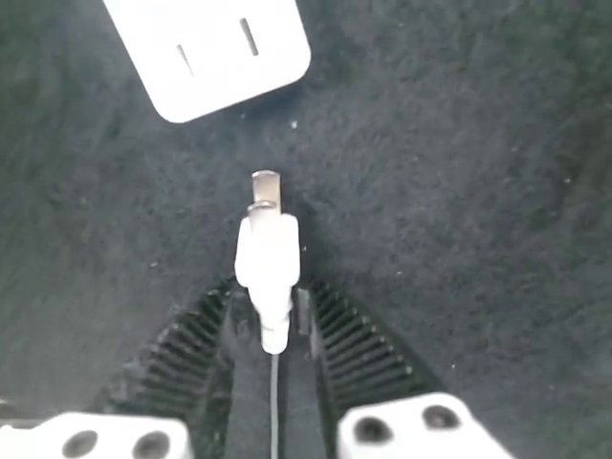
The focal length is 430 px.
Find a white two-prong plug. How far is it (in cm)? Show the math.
Pixel: (269, 251)
Endpoints: (234, 262), (299, 262)
Apparent size = 299 - 234 = 65 px
True size ~ 1.6 cm
Distance from the camera = focal length * true size / apparent size = 430 * 1.6 / 65 = 10.6 cm
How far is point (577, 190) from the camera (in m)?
0.106
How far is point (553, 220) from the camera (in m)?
0.109
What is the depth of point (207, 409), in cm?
8.4
